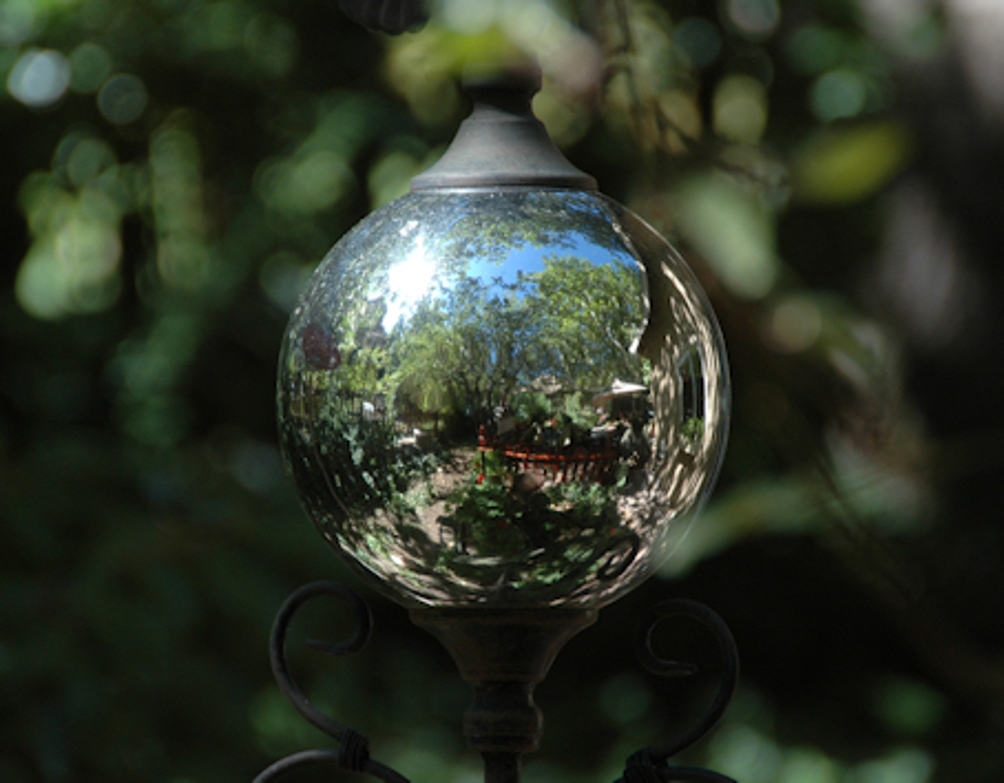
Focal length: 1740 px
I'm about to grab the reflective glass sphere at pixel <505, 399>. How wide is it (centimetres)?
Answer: 19.3 cm
